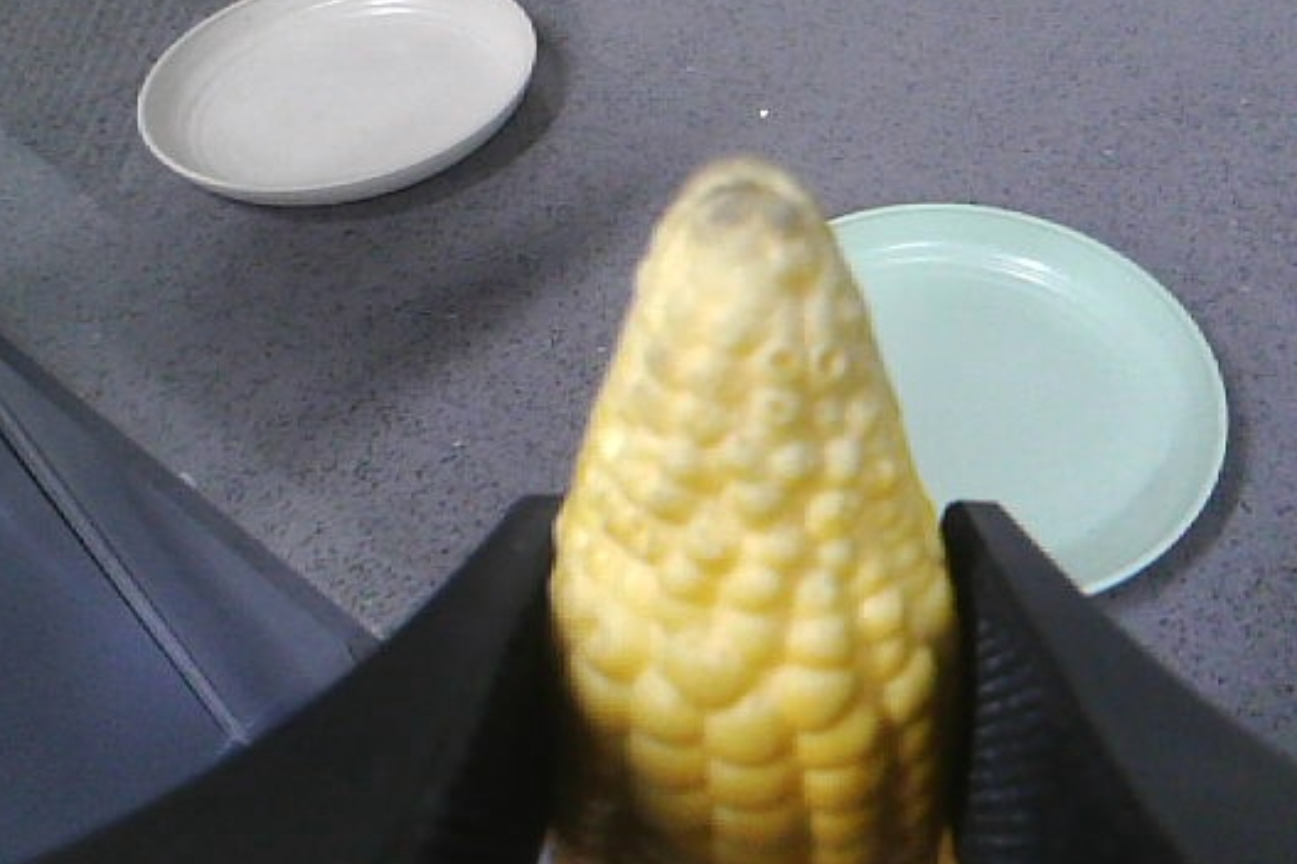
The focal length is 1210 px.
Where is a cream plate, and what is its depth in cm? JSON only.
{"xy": [340, 87], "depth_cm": 66.3}
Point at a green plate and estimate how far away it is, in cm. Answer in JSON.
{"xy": [1057, 382], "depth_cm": 48.3}
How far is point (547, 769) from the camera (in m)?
0.101
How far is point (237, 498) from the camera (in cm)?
47.5
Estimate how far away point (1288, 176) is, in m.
0.577
